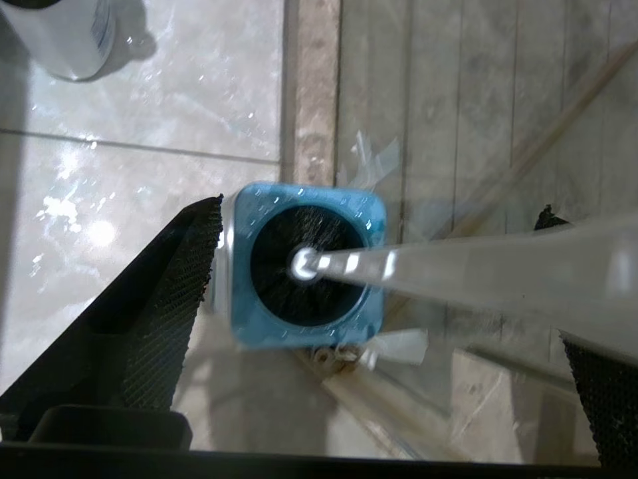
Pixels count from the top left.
quick check: the spot at pixel x=53, y=277 or the spot at pixel x=273, y=213 closer to cam? Reply in plain English. Of the two, the spot at pixel x=53, y=277 and the spot at pixel x=273, y=213, the one nearest the camera is the spot at pixel x=273, y=213.
the spot at pixel x=24, y=267 vs the spot at pixel x=245, y=308, which is further away
Reply in plain English. Of the two, the spot at pixel x=24, y=267 and the spot at pixel x=245, y=308, the farther is the spot at pixel x=24, y=267.
Along the viewing direction, how far away is the spot at pixel x=6, y=309? (in inches) Reply in plain English. From the look of it, the spot at pixel x=6, y=309 is 13.9 inches from the camera.
Can you tell if the spot at pixel x=256, y=287 is more than 20 inches away from the camera? Answer yes or no. No
How far off is the spot at pixel x=190, y=390 from whoever took this picture? (in inches) Reply in plain English. From the viewpoint of this photo, the spot at pixel x=190, y=390 is 15.8 inches away.
Calculate the distance from the spot at pixel x=53, y=277 to the spot at pixel x=273, y=213. (in inches) Reply in plain English. A straight line from the spot at pixel x=53, y=277 to the spot at pixel x=273, y=213 would be 9.0 inches long.
Work out how far the spot at pixel x=190, y=390 is from the spot at pixel x=245, y=308. (in inches) Reply in plain English. The spot at pixel x=190, y=390 and the spot at pixel x=245, y=308 are 7.8 inches apart.
What's the 3D distance the spot at pixel x=256, y=287 to the spot at pixel x=6, y=309? (in inches) Reply in plain English. The real-world distance between the spot at pixel x=256, y=287 and the spot at pixel x=6, y=309 is approximately 9.5 inches.
